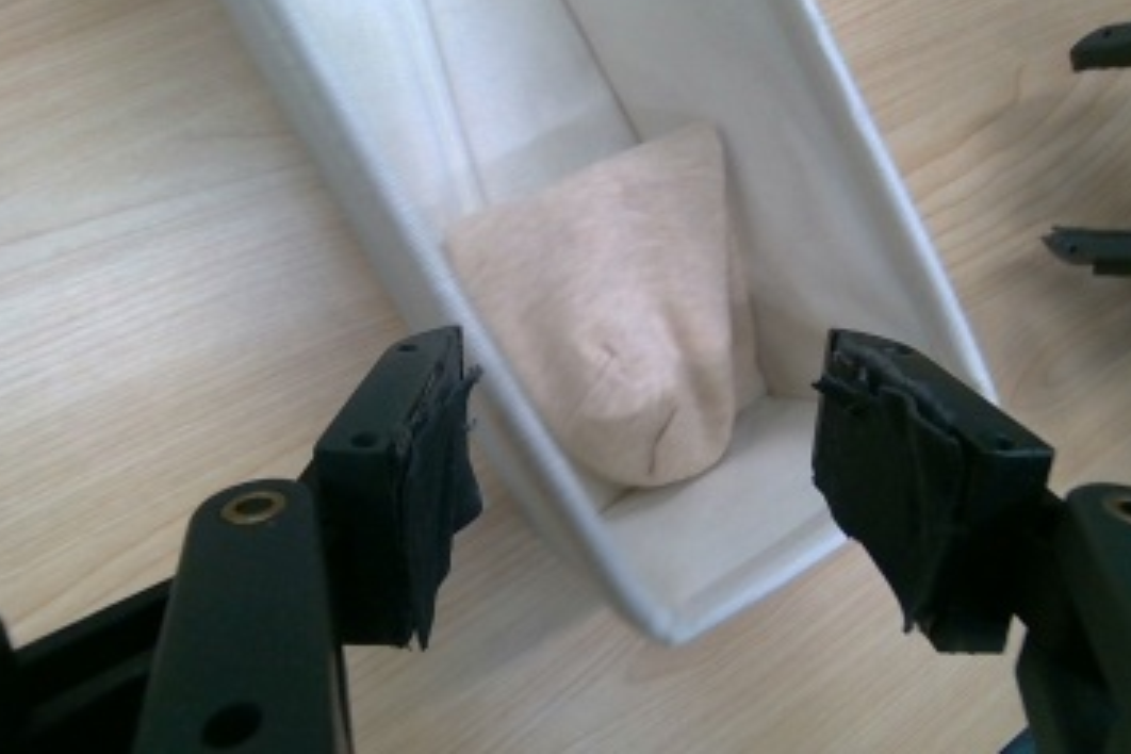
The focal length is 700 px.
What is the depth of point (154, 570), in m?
0.20
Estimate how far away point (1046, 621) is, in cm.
7.1
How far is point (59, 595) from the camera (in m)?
0.20
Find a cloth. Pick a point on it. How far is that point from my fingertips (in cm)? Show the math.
Where the fingertips would meet: pixel (634, 417), depth ≈ 11.4 cm
Cloth: pixel (618, 308), depth ≈ 20.1 cm
Forward = object depth - fingertip depth = 20.1 - 11.4 = 8.7 cm
Right of the fingertips ≈ 0.3 cm
Down from the fingertips ≈ -2.6 cm
Total distance = √(forward² + right² + down²) = √(8.7² + 0.3² + (-2.6)²) = 9.1 cm
